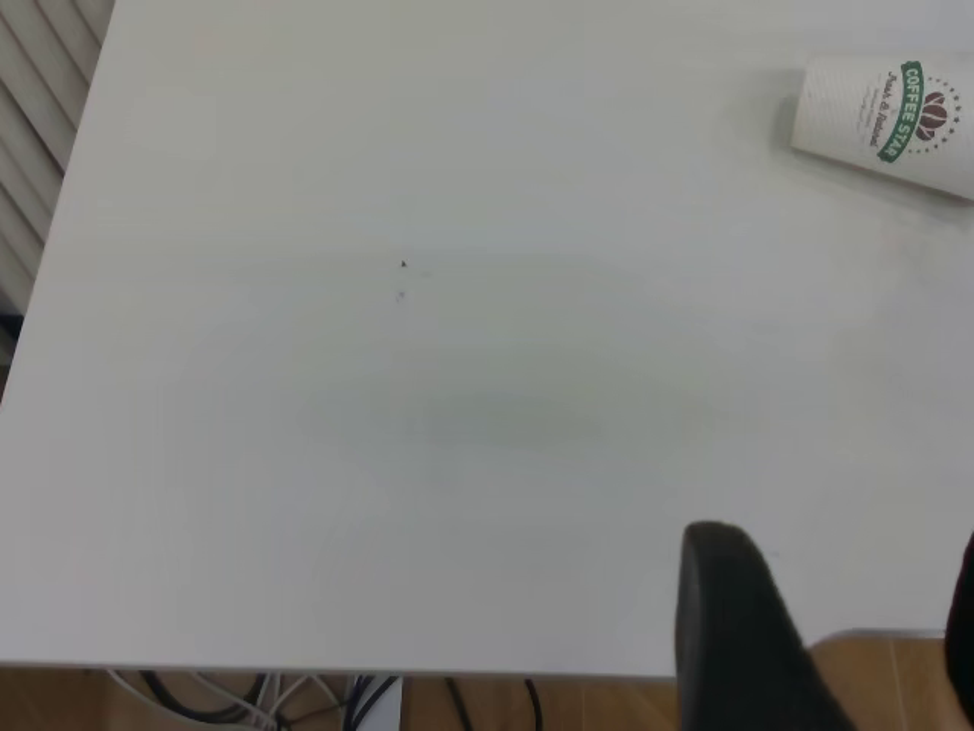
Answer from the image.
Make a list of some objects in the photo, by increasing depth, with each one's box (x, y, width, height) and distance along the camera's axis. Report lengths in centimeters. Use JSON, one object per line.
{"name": "white paper coffee cup", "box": [791, 55, 183, 145], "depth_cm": 52.0}
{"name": "white radiator", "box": [0, 0, 114, 314], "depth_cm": 76.0}
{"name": "black cable", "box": [342, 676, 31, 55], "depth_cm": 120.1}

